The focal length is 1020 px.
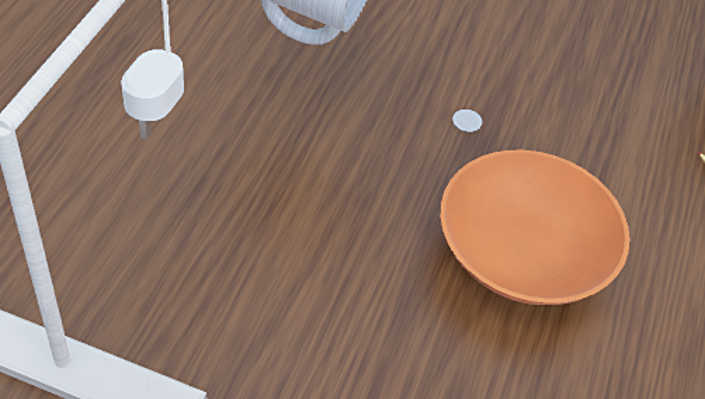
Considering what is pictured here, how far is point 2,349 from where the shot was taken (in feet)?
1.86

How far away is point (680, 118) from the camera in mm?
741

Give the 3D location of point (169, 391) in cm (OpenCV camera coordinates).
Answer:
(-10.0, 10.4, 56.0)

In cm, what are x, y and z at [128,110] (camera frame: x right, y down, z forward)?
(-12.1, -4.8, 54.9)

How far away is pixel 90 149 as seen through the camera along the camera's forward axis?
2.217 ft

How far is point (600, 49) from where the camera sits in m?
0.78

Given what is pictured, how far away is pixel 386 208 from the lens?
666 millimetres

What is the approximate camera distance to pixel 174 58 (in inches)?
21.75

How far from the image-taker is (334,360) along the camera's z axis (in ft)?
1.95

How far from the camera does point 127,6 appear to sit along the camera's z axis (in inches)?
30.14
